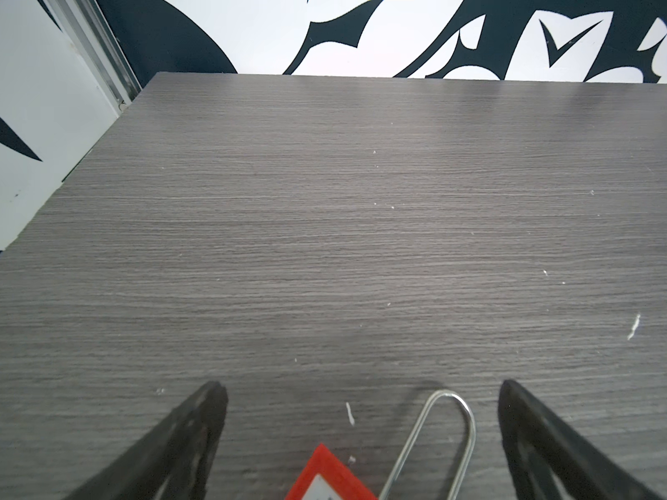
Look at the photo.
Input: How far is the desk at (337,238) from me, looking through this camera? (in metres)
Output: Roughly 0.219 m
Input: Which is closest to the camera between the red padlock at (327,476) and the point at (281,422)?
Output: The red padlock at (327,476)
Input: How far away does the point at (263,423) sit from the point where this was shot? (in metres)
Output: Roughly 0.150 m
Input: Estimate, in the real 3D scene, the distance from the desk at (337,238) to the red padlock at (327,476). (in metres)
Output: Roughly 0.138 m
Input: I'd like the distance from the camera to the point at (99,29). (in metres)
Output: Roughly 0.365 m
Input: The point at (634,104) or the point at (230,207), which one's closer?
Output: The point at (230,207)
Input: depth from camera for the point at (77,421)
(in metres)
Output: Roughly 0.158 m
